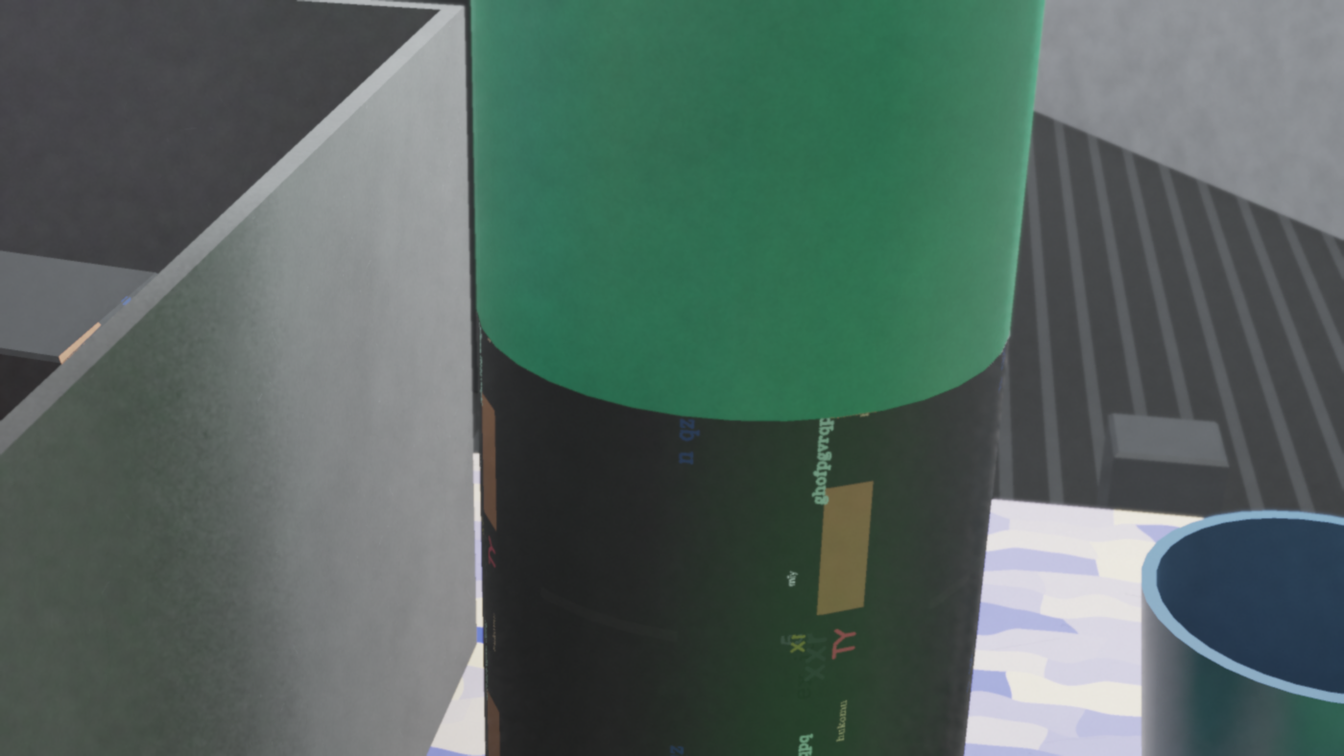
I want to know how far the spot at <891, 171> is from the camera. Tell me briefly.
Estimated at 270 mm.
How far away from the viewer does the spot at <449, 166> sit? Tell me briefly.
The camera is 437 mm from the spot at <449, 166>.
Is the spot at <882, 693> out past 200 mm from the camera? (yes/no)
Yes
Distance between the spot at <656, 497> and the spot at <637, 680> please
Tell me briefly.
Straight line: 33 mm.
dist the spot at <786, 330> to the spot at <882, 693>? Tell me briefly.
Straight line: 69 mm.
